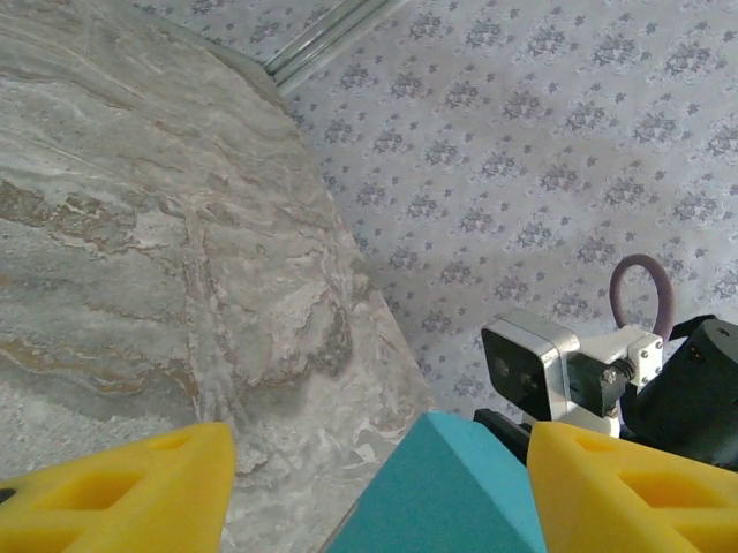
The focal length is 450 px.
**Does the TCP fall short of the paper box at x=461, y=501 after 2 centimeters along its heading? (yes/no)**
yes

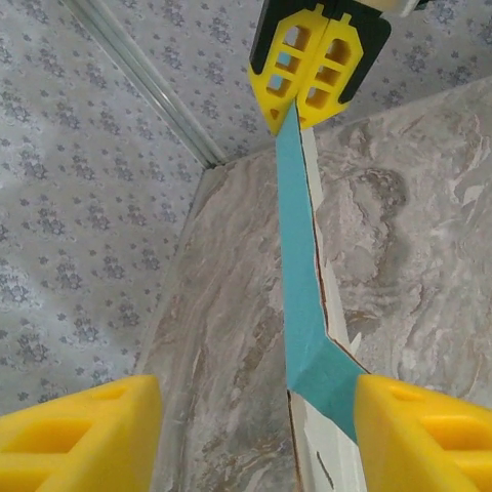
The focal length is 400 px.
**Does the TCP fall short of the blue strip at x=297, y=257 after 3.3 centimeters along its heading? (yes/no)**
yes

